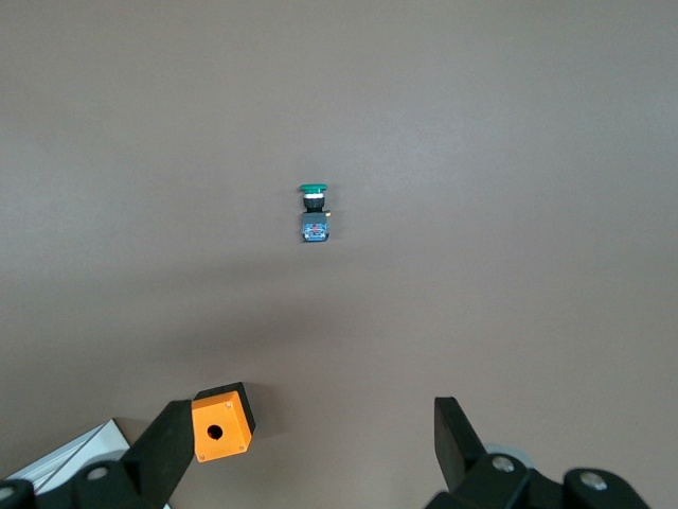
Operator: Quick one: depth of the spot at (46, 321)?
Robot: 611 mm
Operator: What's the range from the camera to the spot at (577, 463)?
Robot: 637 mm
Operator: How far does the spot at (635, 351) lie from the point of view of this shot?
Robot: 609 mm
